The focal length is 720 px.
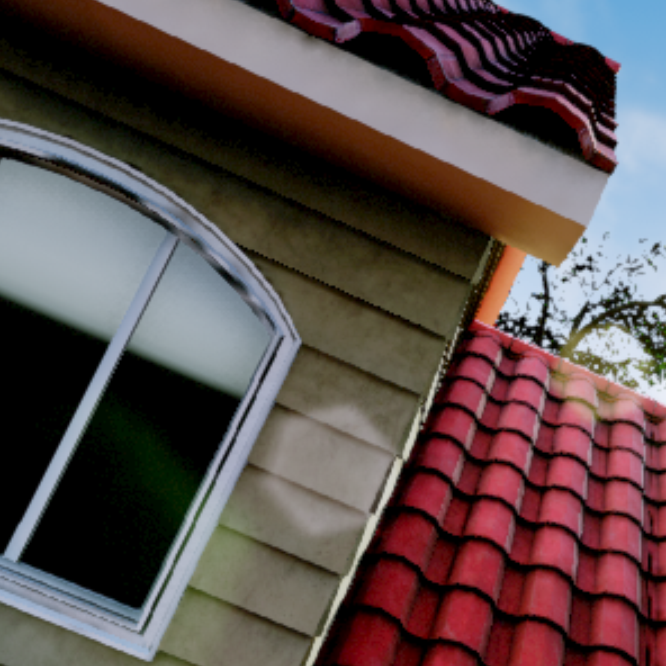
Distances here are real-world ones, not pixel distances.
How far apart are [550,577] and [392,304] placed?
267 cm

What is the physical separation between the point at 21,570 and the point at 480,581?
8.56 feet

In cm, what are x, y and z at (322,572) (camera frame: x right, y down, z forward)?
(-3, 91, 272)

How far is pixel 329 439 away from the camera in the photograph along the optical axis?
9.24 ft

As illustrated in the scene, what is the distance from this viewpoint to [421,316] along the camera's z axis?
112 inches

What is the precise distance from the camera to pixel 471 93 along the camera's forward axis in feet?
8.22

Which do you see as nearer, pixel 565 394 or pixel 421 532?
pixel 421 532

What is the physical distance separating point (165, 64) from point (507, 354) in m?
4.56

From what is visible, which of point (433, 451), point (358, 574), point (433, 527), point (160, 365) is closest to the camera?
point (160, 365)

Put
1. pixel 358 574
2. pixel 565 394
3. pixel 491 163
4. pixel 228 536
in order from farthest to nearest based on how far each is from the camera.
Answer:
1. pixel 565 394
2. pixel 358 574
3. pixel 228 536
4. pixel 491 163

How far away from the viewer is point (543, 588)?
442cm

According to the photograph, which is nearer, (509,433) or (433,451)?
(433,451)

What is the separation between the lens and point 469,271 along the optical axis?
2.87 meters

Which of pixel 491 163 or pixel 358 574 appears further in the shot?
pixel 358 574

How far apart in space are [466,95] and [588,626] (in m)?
3.50

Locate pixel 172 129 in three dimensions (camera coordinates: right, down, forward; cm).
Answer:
(-59, -77, 310)

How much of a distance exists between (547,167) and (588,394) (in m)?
4.38

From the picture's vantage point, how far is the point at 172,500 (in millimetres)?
2887

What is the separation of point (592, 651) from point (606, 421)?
8.33ft

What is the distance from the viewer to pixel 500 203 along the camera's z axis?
2.55 meters

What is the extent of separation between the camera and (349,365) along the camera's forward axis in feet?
9.40

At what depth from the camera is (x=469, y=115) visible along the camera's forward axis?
8.16 feet

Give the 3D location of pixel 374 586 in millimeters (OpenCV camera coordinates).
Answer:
(251, 1512, 4205)
